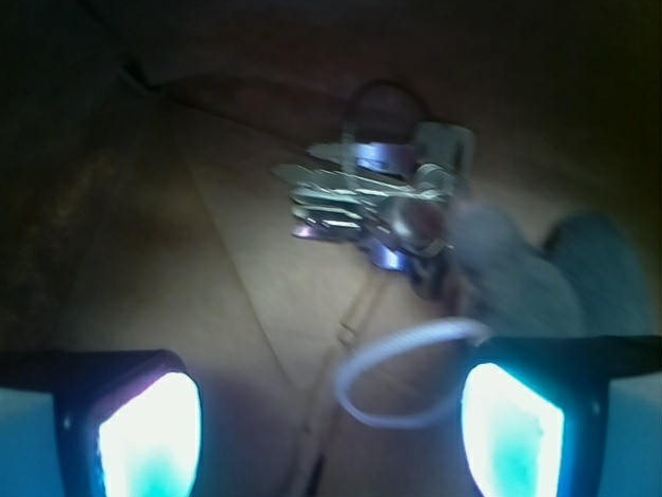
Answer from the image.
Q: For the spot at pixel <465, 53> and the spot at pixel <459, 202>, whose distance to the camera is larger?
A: It's the spot at pixel <459, 202>.
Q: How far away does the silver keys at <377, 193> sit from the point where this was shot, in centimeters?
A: 11.2 cm or so.
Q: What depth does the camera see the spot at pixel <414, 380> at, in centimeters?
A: Looks like 10.6 cm.
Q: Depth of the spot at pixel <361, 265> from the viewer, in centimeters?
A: About 11.0 cm from the camera.
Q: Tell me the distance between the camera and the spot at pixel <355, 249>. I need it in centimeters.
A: Around 11.1 cm.
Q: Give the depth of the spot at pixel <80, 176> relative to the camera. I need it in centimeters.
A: Around 10.1 cm.
